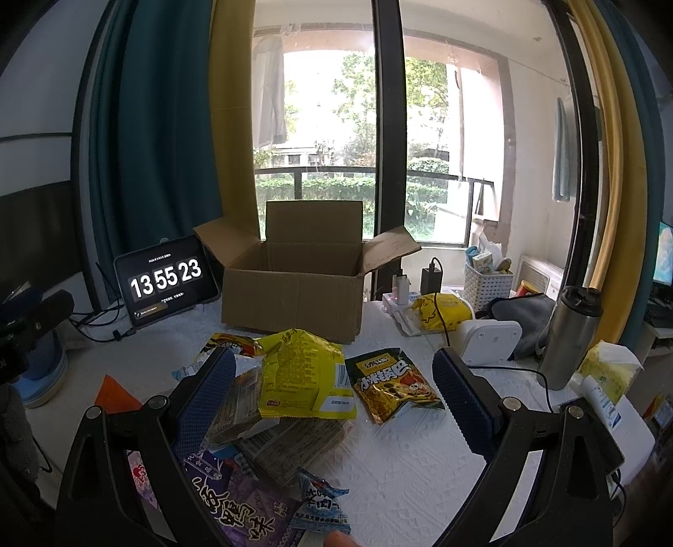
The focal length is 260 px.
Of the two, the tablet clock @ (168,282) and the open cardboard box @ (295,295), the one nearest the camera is the open cardboard box.
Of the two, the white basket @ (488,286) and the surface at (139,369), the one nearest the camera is the surface at (139,369).
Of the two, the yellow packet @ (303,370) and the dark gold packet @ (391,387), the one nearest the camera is the yellow packet.
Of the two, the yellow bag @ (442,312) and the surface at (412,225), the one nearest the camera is the yellow bag @ (442,312).
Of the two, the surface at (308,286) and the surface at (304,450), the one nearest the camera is the surface at (304,450).
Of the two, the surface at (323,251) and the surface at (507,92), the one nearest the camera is the surface at (323,251).
